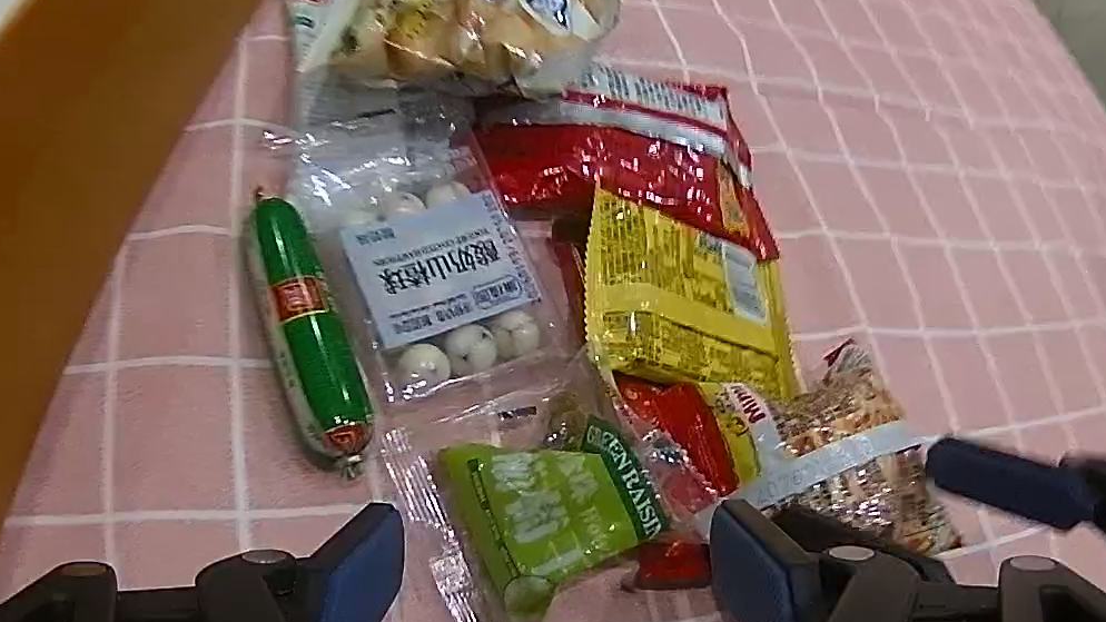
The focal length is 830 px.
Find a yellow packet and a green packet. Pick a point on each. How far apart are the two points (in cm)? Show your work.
Yellow packet: pixel (678, 304), depth ≈ 26.7 cm
Green packet: pixel (542, 520), depth ≈ 20.5 cm
Offset across the image ≈ 7.0 cm
Depth offset = 26.7 - 20.5 = 6.2 cm
Straight-line distance = √(offset across the image² + depth offset²) = √(7.0² + 6.2²) = 9.4 cm
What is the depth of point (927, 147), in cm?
40.1
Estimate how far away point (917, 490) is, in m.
0.228
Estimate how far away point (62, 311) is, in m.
0.206
